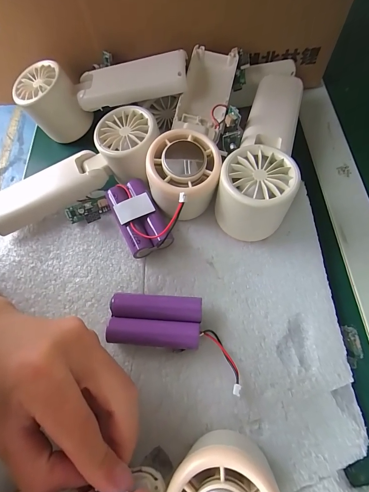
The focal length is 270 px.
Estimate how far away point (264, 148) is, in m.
0.206
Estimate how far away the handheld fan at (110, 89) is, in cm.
25.9
